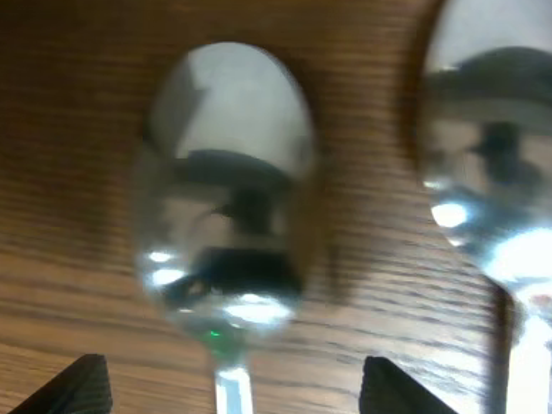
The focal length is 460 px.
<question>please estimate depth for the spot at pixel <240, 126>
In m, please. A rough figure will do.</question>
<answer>0.10 metres.</answer>
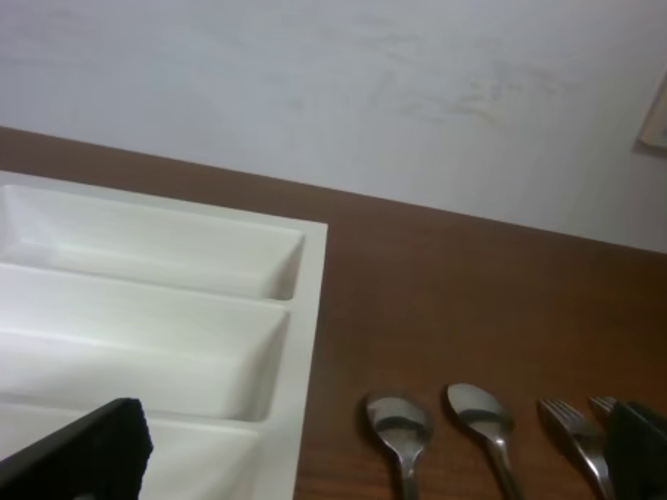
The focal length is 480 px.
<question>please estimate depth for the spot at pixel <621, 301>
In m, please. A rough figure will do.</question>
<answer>0.50 metres.</answer>
